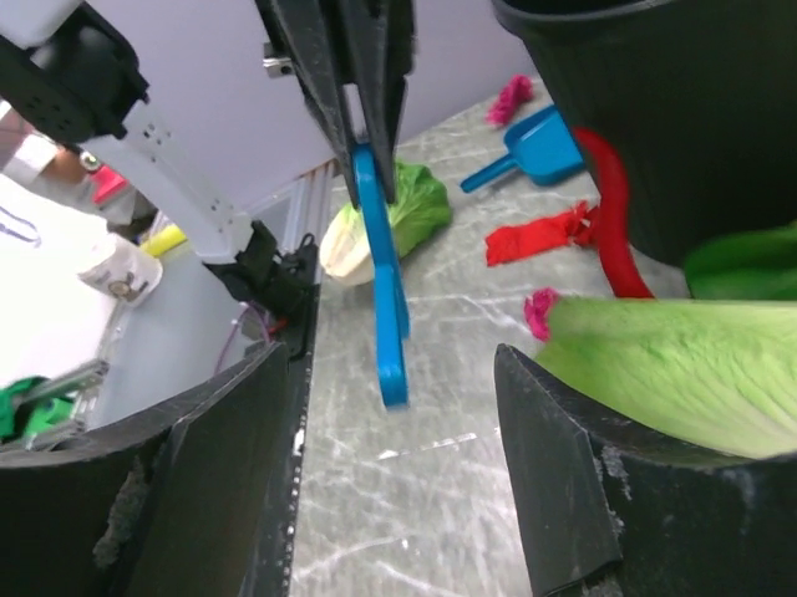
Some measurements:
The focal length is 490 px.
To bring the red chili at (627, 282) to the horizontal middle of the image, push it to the left.
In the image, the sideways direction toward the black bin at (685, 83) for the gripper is right.
